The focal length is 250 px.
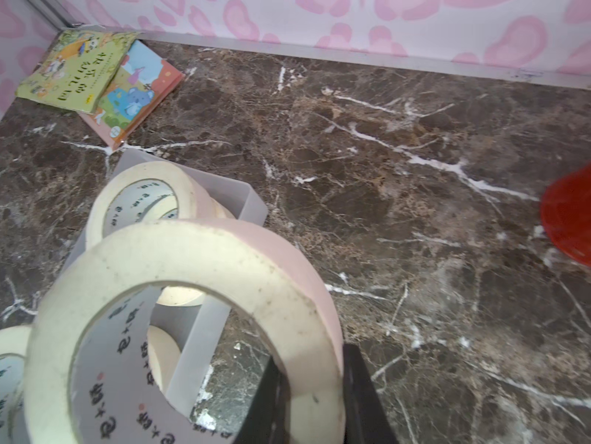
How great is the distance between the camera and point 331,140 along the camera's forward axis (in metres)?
0.31

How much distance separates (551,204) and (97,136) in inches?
23.12

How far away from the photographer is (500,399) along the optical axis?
0.21 metres

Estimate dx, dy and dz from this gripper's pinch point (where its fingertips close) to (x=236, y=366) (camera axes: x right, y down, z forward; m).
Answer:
(-0.065, 0.090, 0.167)

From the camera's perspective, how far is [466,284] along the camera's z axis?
240 millimetres

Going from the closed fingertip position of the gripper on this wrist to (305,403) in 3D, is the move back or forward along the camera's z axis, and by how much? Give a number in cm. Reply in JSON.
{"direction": "back", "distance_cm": 2.1}

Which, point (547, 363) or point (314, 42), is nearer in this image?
point (547, 363)

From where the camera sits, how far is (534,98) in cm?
27.8

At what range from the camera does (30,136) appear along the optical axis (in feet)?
1.39

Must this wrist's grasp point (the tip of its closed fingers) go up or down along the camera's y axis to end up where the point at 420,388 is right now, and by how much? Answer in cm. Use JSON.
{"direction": "down", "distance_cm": 9.2}

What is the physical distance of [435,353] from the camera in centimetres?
23.0

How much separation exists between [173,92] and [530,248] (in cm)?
49.5

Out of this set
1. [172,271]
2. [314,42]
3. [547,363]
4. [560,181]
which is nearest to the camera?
[172,271]

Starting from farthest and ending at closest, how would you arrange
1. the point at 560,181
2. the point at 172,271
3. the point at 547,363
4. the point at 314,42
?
the point at 314,42 > the point at 560,181 > the point at 547,363 > the point at 172,271

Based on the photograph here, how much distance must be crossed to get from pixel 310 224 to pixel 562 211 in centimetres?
24.0

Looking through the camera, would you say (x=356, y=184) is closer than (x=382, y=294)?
No

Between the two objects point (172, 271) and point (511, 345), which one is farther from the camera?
point (511, 345)

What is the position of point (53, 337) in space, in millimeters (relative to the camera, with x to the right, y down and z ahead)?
(-80, 36, 85)

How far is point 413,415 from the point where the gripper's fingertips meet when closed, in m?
0.20

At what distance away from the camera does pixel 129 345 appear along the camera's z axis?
4.07 inches

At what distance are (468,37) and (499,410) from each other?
379mm

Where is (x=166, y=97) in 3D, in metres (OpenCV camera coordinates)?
(-0.199, -0.178, 0.390)

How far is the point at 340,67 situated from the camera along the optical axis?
344mm

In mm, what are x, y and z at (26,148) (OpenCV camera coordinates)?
(-433, -110, 415)

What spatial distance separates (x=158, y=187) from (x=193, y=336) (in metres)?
0.15

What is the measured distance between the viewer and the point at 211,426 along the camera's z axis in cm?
25.1

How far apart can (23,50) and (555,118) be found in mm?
857
